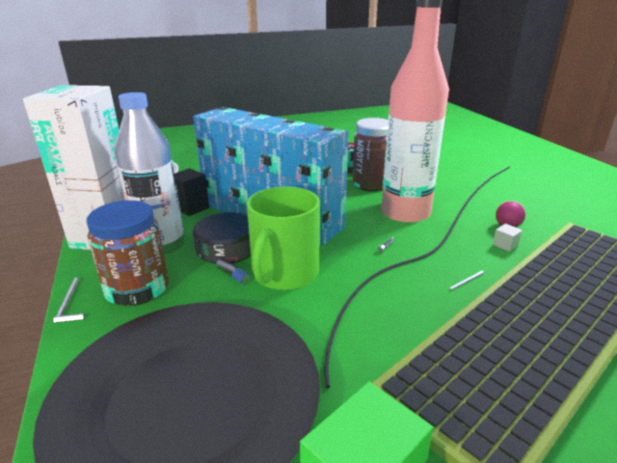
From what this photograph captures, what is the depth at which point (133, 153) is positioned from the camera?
1.724ft

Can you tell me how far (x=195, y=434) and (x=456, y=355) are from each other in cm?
23.6

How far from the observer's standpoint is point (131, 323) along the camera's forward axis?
45.4 cm

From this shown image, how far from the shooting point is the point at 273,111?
1166 mm

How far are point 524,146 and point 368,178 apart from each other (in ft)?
1.411

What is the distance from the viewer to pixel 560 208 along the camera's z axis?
70.6 cm

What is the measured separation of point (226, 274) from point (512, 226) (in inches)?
15.75

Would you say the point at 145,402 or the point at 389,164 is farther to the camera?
the point at 389,164

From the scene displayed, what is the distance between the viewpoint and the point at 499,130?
1.059 metres

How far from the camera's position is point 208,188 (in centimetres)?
69.9

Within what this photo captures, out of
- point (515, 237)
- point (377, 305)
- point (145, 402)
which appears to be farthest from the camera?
point (515, 237)

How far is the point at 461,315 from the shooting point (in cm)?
46.5

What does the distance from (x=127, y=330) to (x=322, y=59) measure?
0.904 metres

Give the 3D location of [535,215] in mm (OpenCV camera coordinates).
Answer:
(345, -24, 687)

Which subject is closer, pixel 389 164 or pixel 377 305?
pixel 377 305

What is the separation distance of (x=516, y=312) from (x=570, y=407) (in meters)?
0.116

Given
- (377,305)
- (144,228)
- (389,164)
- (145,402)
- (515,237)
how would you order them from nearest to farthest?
(145,402) → (144,228) → (377,305) → (515,237) → (389,164)

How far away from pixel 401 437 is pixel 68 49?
1006 millimetres

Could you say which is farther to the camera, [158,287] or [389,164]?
[389,164]

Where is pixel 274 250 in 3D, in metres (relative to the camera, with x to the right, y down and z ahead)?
(-0.038, 0.021, 0.504)

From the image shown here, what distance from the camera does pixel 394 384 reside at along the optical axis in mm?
384

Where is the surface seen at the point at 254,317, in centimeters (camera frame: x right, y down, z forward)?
(-5.6, 8.8, 46.3)

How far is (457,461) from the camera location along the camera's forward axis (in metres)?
0.330
